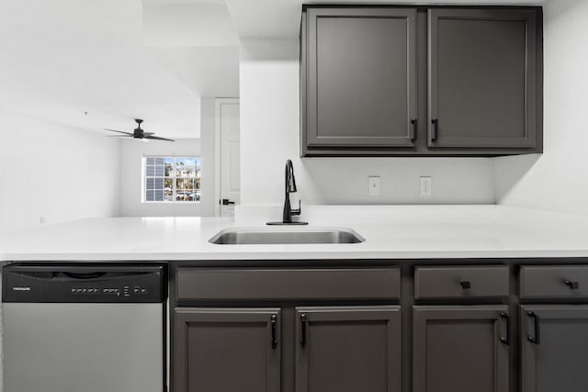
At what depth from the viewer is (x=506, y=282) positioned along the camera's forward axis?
1.22 metres

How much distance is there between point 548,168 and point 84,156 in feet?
30.1

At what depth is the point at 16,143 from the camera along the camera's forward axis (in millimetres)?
6453

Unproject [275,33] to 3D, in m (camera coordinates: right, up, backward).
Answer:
(-0.11, 0.94, -2.01)

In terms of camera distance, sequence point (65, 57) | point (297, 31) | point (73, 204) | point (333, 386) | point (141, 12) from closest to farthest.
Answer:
1. point (333, 386)
2. point (297, 31)
3. point (141, 12)
4. point (65, 57)
5. point (73, 204)

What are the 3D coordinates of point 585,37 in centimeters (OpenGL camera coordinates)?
(125, 68, -149)

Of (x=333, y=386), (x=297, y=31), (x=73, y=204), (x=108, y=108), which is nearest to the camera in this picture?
(x=333, y=386)

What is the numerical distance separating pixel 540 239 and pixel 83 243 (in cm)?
181

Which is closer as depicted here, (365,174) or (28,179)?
(365,174)

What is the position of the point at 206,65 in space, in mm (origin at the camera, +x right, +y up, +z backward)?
(-794, 1180, -3148)

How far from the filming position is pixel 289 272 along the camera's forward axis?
1.20m

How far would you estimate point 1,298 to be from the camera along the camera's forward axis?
1.18 meters

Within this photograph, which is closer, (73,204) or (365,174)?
(365,174)

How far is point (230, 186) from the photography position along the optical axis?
14.6ft

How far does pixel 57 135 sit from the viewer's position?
7477 millimetres

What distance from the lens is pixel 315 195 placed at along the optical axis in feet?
6.72

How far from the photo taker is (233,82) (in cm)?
376

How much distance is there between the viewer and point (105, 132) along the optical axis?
866 centimetres

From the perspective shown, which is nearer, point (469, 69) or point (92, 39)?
point (469, 69)

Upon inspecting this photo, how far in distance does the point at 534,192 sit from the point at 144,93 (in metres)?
4.66

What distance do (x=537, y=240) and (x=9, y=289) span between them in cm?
195

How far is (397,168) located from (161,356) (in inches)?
60.7

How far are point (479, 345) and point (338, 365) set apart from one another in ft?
1.64
